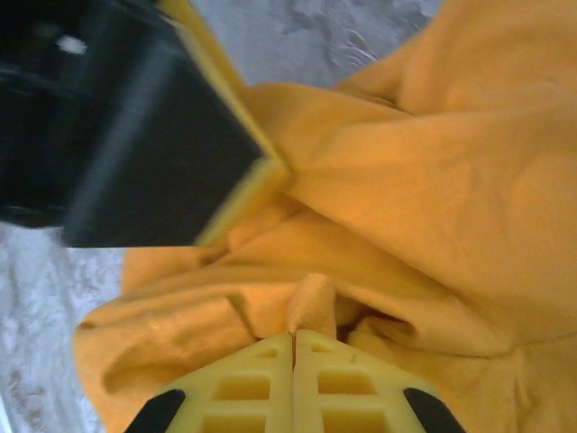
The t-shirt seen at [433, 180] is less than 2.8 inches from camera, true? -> No.
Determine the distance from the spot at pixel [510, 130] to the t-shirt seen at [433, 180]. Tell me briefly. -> Close to 1.2 inches.
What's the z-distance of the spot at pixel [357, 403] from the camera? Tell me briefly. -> I'd estimate 2.3 inches.
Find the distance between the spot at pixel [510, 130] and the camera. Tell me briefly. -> Somewhere near 4.6 inches.
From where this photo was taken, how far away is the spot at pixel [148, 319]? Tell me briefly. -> The spot at pixel [148, 319] sits about 4.8 inches away.
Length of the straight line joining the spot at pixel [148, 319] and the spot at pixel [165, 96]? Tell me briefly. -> Close to 3.2 inches.
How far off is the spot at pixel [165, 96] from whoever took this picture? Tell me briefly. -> It's about 2.8 inches away.
